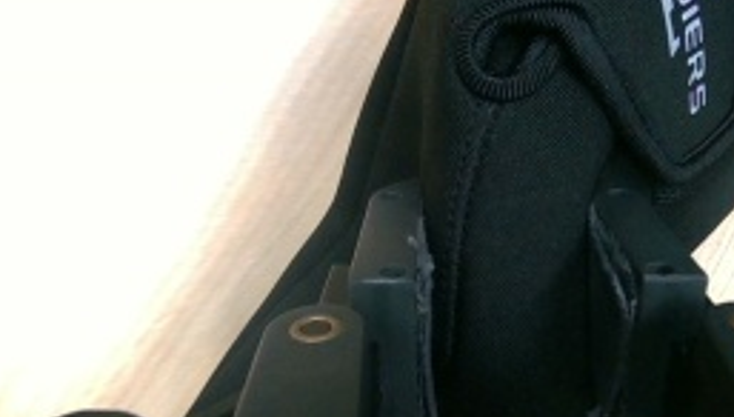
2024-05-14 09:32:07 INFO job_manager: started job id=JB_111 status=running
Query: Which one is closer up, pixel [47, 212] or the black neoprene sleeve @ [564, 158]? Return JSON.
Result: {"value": "black neoprene sleeve @ [564, 158]"}
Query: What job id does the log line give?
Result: The job id in the log line is JB_111.
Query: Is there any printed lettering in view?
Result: Yes, there is some pale lettering near the top right corner.
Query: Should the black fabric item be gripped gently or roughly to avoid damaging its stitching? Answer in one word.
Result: Gently
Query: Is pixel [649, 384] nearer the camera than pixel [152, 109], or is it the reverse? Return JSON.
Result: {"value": "pixel [649, 384]"}
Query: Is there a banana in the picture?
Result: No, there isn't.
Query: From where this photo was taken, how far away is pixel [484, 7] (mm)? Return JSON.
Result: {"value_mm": 82}
